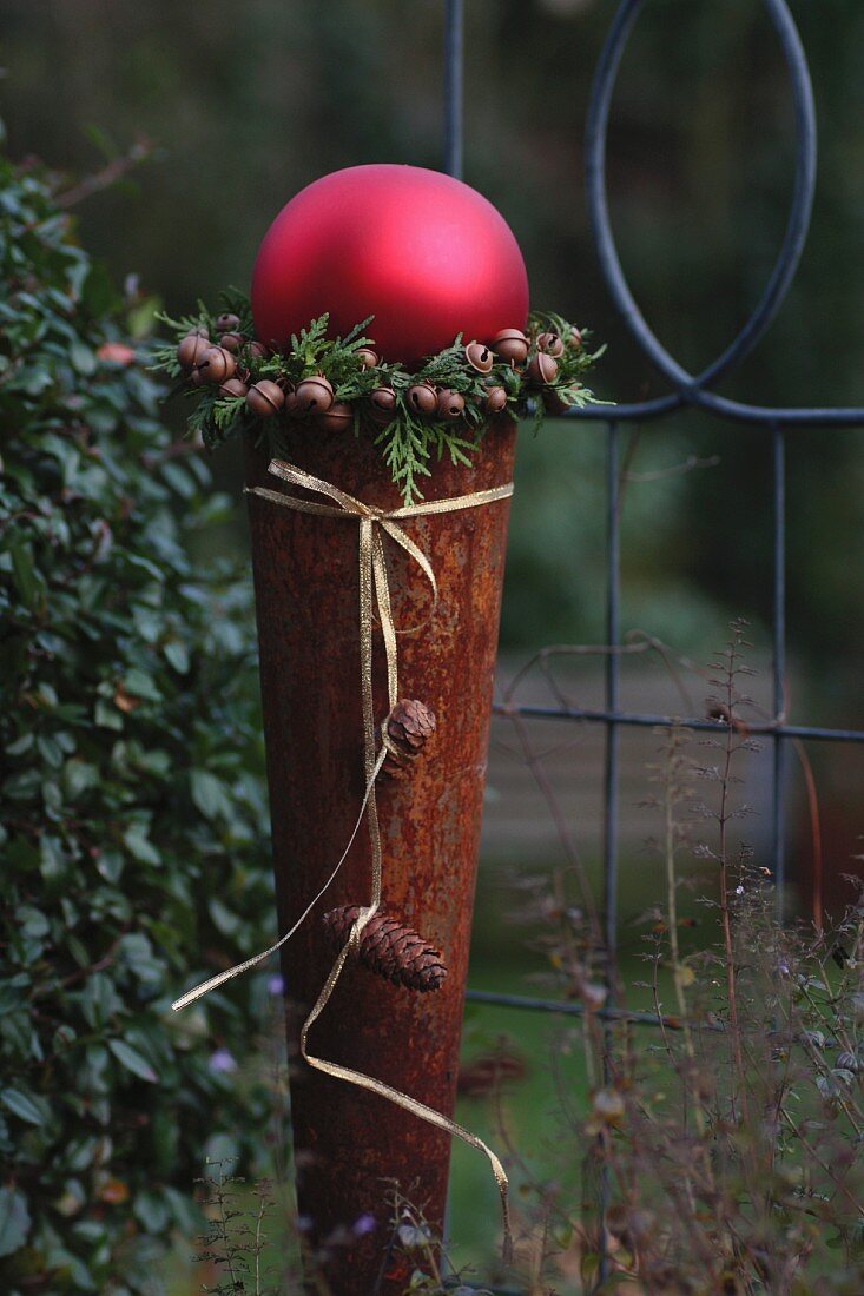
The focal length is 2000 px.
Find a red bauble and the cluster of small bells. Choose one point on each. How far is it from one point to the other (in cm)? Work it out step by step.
Red bauble: at (389, 262), depth ≈ 89.5 cm
Cluster of small bells: at (383, 399), depth ≈ 89.1 cm
Difference in the image plane ≈ 6.2 cm
Depth difference = 89.5 - 89.1 = 0.4 cm
Distance = √(difference in the image plane² + depth difference²) = √(6.2² + 0.4²) = 6.2 cm
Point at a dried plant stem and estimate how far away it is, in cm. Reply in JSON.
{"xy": [726, 907], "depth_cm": 87.7}
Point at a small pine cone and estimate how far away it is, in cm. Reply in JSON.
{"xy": [389, 949], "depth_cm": 90.5}
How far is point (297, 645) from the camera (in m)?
0.94
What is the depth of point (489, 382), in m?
0.91
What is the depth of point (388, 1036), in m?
0.95
